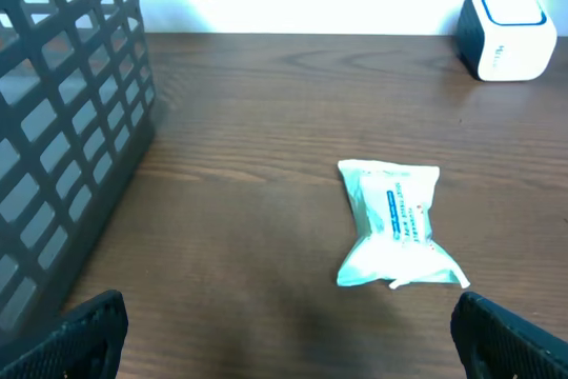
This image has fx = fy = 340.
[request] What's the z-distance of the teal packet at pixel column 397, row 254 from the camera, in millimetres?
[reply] About 220mm from the camera.
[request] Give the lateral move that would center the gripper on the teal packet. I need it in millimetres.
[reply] About 72mm right, I think.
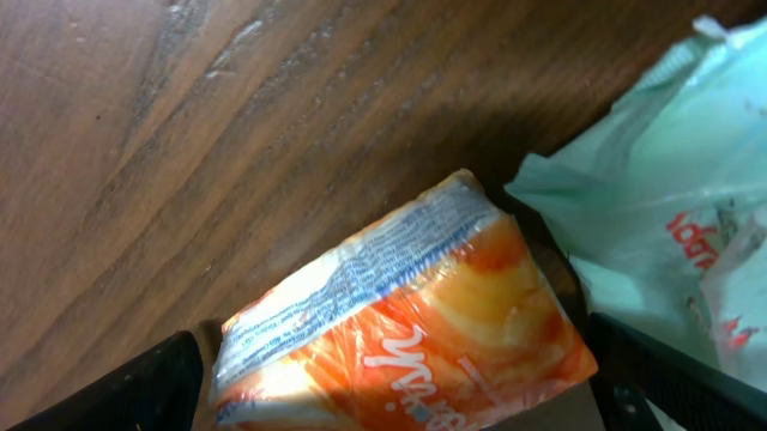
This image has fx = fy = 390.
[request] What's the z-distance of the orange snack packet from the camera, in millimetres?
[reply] About 73mm from the camera.
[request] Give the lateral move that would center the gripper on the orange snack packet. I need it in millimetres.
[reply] About 6mm right, I think.
